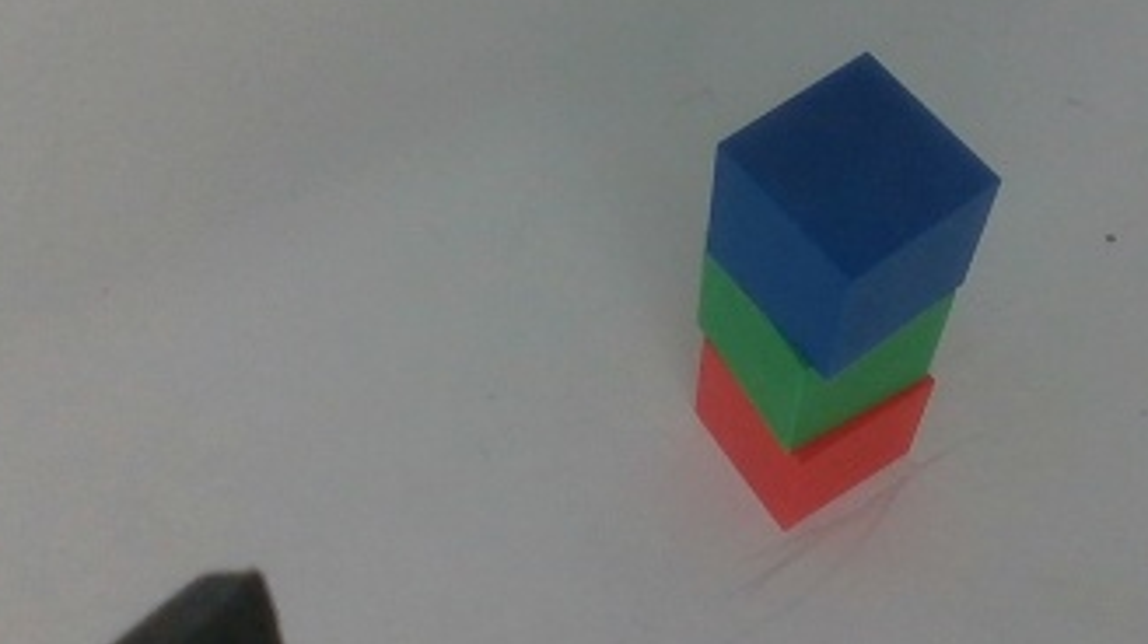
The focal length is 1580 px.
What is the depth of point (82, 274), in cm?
54.1
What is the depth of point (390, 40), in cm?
60.3
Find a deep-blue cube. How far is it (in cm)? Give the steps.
Pixel: (852, 201)
Opposite edges: (750, 292), (942, 124)
Size in the image = √((942 - 750)² + (292 - 124)²) = 255 px
Real size ≈ 6.5 cm
Depth = focal length · real size / size in the image = 1580 · 6.5 / 255 = 40.3 cm
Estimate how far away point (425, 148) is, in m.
0.576
